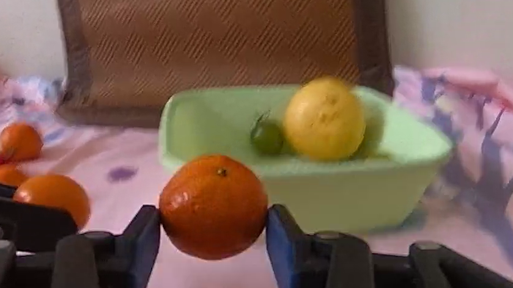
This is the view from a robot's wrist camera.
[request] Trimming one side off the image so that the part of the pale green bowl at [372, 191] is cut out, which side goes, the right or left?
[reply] right
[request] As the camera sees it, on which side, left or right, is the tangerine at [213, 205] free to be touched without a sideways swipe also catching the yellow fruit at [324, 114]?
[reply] left
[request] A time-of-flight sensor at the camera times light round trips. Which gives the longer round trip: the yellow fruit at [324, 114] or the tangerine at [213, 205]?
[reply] the yellow fruit
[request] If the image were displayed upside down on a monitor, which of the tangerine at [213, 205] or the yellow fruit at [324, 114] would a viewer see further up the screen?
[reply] the tangerine
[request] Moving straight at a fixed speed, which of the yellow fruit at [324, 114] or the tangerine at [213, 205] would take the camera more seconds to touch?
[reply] the yellow fruit
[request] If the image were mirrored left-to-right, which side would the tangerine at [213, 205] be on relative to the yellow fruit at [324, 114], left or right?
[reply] right
